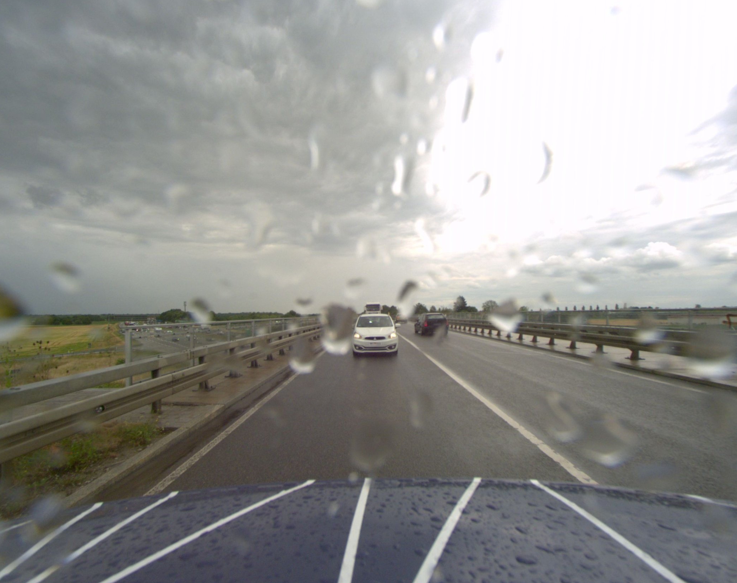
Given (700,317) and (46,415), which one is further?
(700,317)

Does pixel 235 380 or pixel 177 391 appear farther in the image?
pixel 235 380

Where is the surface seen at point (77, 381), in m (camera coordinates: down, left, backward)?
(13.24, 43.08, -46.76)

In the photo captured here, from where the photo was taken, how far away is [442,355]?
462 inches

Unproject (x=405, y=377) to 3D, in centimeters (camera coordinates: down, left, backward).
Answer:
(217, -92, -796)

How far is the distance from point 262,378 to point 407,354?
5858 mm

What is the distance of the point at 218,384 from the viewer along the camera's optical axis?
7.01m

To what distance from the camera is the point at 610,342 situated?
29.2 ft

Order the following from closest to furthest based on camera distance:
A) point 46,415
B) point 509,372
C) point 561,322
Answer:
1. point 46,415
2. point 509,372
3. point 561,322

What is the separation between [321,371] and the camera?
9104 millimetres

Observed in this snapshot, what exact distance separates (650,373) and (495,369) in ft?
10.7

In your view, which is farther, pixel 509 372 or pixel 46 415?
pixel 509 372

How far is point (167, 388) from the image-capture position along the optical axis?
15.0 feet

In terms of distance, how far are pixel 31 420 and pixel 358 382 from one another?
5.61 metres

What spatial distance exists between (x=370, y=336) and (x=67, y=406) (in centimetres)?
836

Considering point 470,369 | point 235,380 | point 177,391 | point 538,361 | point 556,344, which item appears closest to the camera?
point 177,391

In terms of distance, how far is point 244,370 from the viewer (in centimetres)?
728

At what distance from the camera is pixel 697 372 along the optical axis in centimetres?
697

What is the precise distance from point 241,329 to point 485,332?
1518 cm

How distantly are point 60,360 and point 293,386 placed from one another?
89367mm

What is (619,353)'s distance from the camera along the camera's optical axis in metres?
10.2

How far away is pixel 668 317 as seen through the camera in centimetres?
1103

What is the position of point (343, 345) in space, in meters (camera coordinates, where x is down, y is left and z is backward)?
(2.77, 1.33, -16.30)
